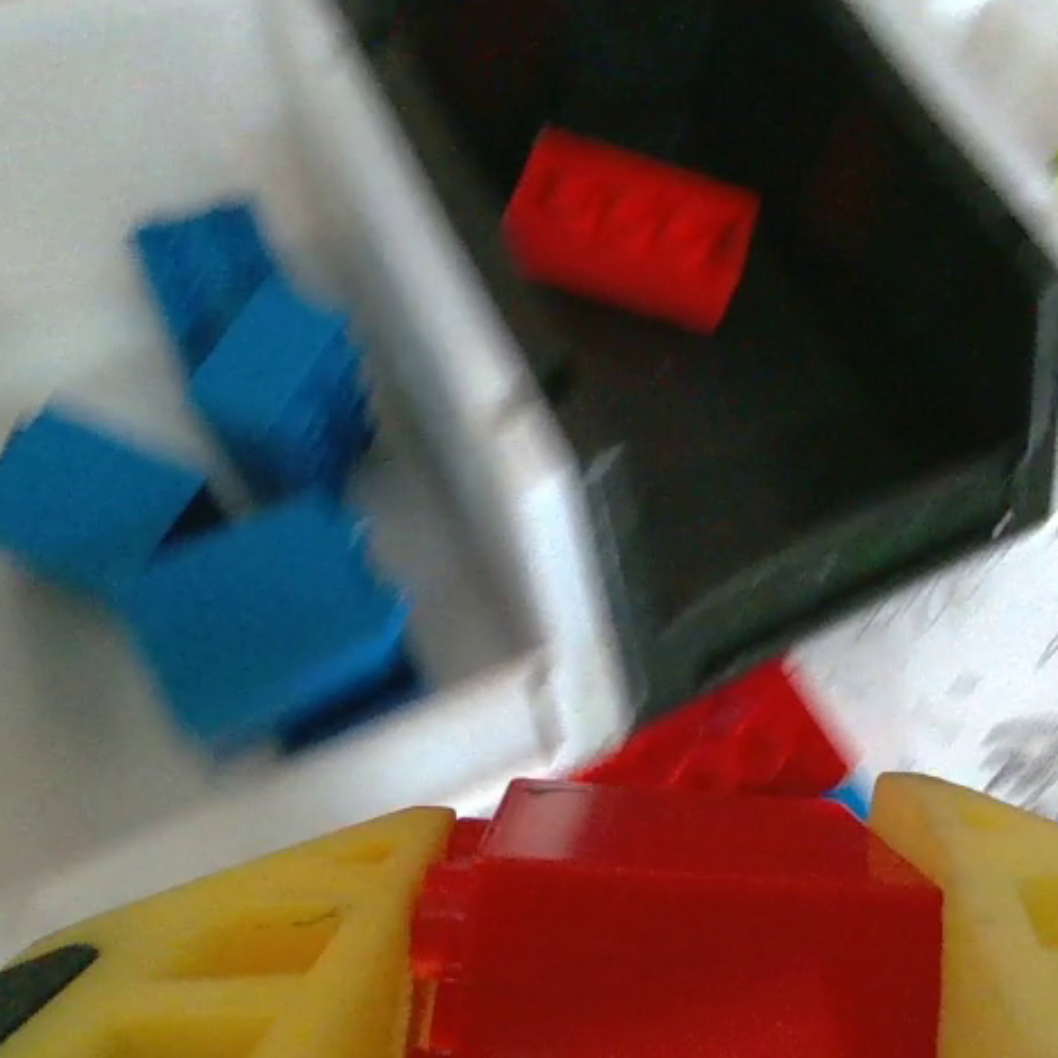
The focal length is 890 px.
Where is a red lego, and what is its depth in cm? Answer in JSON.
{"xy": [630, 230], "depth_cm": 24.2}
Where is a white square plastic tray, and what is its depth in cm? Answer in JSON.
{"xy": [80, 110], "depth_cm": 18.9}
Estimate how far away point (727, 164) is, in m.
0.271
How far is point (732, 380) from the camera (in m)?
0.254
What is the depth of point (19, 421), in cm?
21.7
